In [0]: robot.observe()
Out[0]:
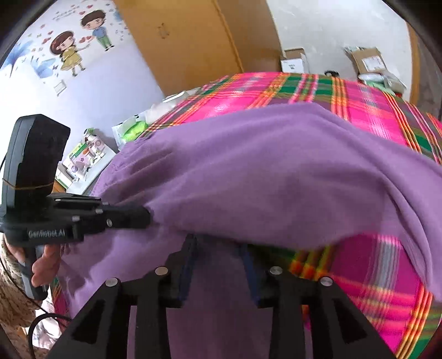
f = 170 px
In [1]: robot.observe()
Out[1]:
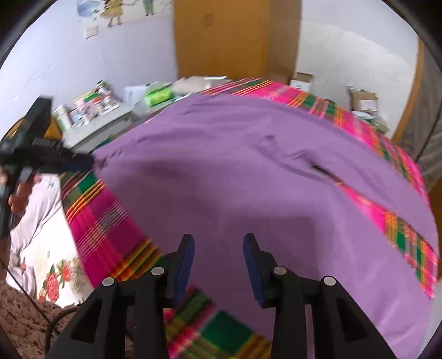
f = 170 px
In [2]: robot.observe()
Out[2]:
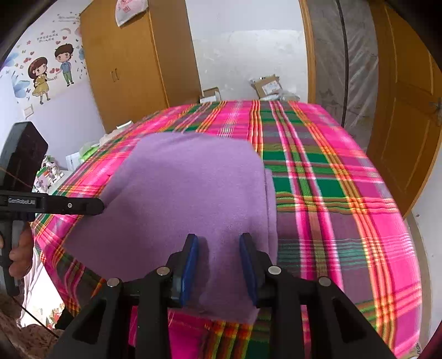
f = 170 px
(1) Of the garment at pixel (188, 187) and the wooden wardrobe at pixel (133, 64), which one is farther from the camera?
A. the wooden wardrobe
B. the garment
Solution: A.
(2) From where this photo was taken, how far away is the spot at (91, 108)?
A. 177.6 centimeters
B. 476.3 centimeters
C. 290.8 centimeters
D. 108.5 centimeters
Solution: D.
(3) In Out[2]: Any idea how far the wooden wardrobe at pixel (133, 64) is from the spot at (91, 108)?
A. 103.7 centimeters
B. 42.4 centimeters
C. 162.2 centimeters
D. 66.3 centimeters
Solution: D.
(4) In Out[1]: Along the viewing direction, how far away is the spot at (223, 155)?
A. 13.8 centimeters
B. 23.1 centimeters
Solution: B.
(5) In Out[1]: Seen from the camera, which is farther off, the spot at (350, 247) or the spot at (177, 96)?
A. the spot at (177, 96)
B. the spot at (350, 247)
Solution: A.
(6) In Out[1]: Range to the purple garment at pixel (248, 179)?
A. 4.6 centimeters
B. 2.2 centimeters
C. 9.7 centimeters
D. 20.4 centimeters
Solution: D.
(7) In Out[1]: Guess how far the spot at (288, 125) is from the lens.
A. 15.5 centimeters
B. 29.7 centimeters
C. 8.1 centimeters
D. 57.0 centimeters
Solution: B.
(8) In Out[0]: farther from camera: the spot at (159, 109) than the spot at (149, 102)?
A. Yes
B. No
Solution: B.
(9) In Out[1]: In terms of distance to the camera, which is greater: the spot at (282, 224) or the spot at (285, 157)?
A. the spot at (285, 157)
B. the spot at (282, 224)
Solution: A.
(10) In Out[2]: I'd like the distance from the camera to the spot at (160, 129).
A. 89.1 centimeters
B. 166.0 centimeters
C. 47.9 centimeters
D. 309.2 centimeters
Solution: C.
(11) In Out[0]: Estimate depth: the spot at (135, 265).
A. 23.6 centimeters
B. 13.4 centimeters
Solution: B.
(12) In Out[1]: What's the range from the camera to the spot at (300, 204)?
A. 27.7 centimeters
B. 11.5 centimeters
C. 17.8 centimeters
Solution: C.
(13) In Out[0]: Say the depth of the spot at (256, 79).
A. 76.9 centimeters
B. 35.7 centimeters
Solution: B.
